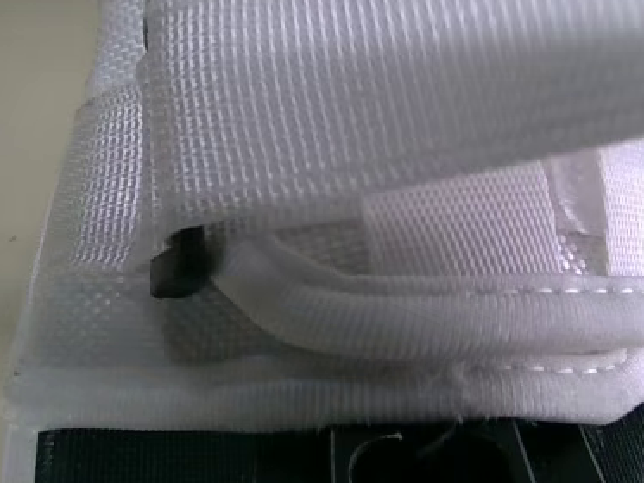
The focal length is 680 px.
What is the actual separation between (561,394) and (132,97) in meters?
0.055

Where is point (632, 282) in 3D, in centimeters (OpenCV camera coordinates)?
(3.6, 0.5, 7.6)

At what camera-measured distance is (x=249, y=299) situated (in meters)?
0.069

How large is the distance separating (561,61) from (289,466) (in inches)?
1.90

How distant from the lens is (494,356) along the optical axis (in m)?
0.068

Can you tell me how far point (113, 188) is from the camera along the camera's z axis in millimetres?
73

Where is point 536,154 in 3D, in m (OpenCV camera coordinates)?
(0.022, -0.009, 0.069)

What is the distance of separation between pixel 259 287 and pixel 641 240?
0.046m

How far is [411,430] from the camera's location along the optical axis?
0.222 ft

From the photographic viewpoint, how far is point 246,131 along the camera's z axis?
64 millimetres

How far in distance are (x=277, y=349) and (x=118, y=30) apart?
0.136 ft

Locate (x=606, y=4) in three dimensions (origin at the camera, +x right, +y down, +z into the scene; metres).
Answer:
(0.027, -0.022, 0.062)

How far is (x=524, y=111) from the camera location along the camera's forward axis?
67 millimetres

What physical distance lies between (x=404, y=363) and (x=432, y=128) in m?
0.024

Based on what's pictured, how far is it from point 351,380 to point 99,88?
0.042 metres

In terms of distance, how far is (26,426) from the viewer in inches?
3.42

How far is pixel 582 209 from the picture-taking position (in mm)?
76

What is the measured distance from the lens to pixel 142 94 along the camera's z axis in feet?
0.228
